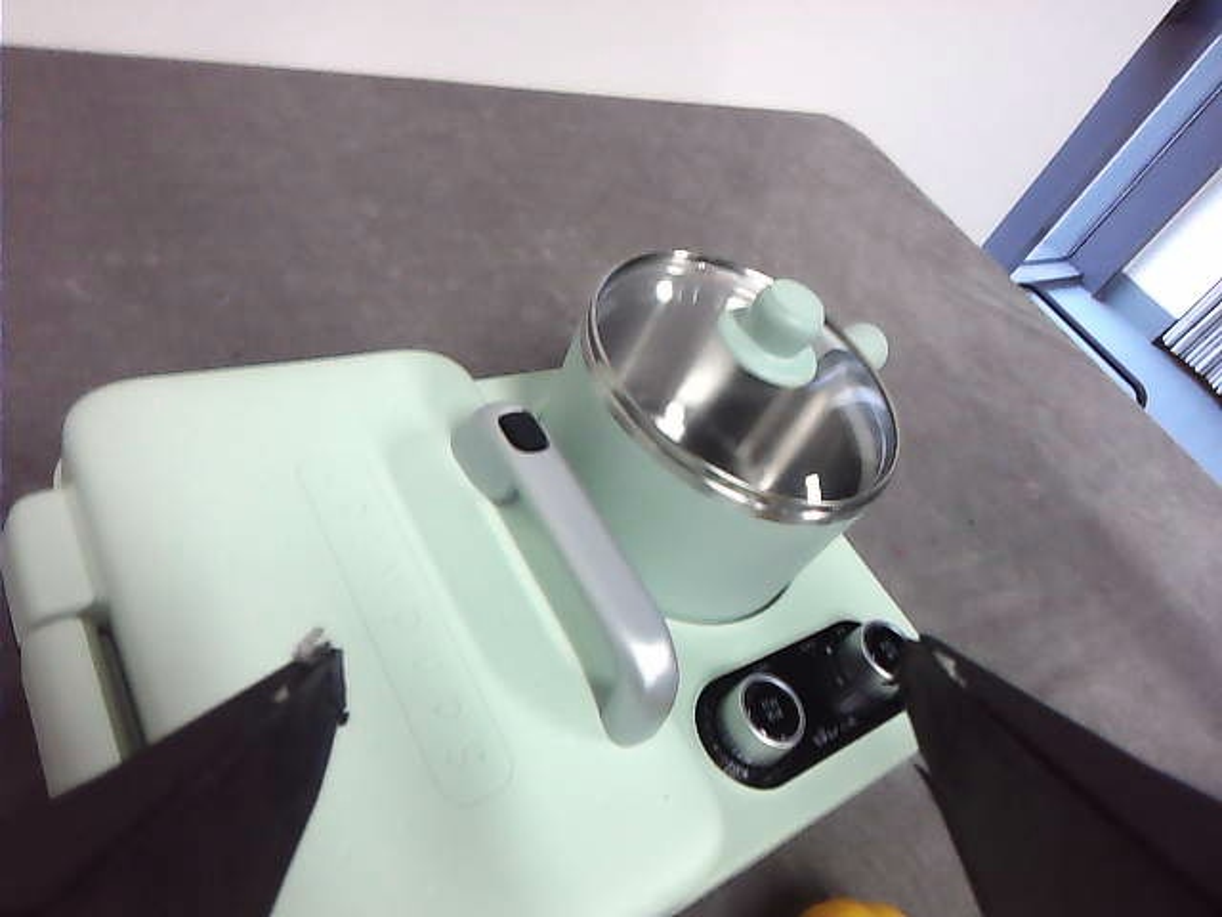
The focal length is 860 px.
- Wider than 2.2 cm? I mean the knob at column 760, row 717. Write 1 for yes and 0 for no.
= 1
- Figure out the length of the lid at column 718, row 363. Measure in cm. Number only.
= 15.5
